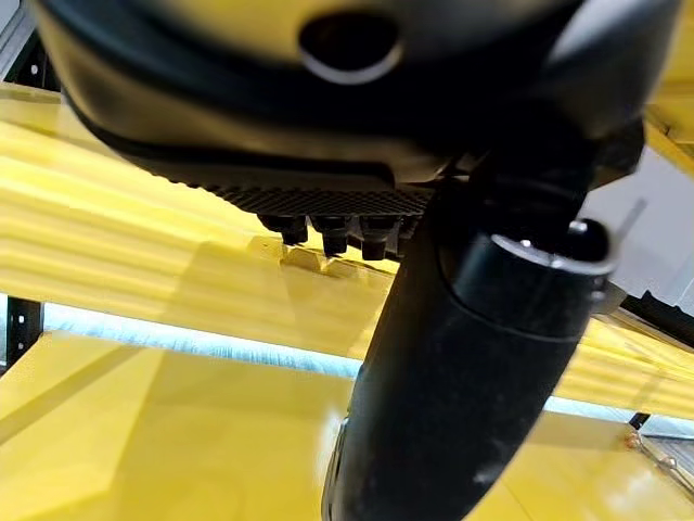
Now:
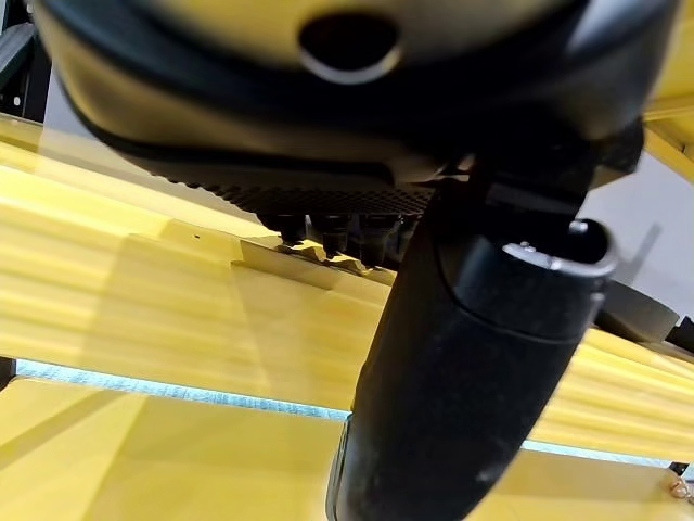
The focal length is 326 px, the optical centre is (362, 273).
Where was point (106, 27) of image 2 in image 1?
on the gripper
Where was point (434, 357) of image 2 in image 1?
on the gripper
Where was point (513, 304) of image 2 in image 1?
on the gripper
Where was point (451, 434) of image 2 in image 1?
on the gripper
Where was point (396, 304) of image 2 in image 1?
on the gripper
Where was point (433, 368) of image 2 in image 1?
on the gripper
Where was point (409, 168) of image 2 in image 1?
on the gripper
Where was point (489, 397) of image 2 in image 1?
on the gripper
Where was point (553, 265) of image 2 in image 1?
on the gripper
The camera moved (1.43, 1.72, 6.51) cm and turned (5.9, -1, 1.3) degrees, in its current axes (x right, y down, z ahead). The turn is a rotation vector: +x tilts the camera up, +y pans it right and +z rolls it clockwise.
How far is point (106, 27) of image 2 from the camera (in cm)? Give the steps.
Same point in image 1: it moves with the camera, so can't triangulate
Depth ≈ 3.9 cm
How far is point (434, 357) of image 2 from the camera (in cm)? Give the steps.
Same point in image 1: it moves with the camera, so can't triangulate
Depth ≈ 6.4 cm
